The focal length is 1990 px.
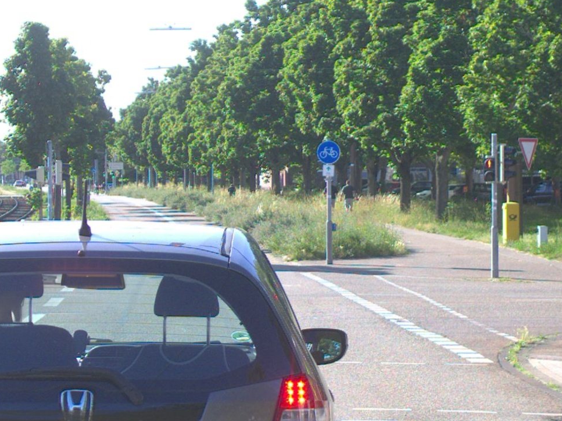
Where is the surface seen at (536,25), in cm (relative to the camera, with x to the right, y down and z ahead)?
(692, -496, 5429)

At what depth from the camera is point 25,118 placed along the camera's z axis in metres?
67.3

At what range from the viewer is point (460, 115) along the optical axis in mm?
66400

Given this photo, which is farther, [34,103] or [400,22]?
[400,22]

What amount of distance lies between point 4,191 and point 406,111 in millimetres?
31010

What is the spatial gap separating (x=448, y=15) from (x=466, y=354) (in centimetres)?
4526

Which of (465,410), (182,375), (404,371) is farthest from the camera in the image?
(404,371)

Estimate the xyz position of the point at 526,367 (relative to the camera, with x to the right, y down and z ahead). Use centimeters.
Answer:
(265, 169, 2162)

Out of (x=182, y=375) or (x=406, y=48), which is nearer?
(x=182, y=375)

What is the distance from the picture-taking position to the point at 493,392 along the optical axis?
1871 centimetres

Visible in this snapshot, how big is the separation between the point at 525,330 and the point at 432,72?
3969 cm

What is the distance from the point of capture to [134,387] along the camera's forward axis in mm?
7395

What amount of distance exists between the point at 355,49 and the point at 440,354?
184ft

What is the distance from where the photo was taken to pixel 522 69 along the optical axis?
52871 millimetres

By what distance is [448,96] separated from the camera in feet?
217

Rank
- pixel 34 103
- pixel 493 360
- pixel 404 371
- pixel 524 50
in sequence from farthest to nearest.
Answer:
1. pixel 34 103
2. pixel 524 50
3. pixel 493 360
4. pixel 404 371

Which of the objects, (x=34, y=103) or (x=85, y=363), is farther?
(x=34, y=103)

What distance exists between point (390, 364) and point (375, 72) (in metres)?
56.2

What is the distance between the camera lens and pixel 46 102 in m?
56.3

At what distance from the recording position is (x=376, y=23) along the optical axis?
77938 mm

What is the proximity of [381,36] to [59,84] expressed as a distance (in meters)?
24.0

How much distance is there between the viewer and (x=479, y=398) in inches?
710

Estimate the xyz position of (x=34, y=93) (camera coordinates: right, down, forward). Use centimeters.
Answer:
(-702, -333, 5664)
